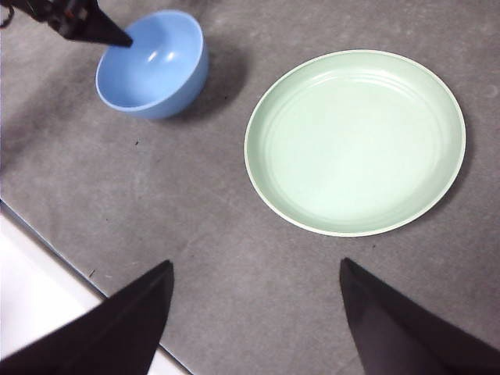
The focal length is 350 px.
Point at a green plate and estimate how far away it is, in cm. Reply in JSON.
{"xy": [355, 141], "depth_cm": 35.0}
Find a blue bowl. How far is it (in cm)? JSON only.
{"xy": [152, 66], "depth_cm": 46.1}
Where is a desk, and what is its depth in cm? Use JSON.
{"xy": [196, 203], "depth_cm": 37.6}
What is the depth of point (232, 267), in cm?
33.7
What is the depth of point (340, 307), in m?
0.30
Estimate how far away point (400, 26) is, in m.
0.40
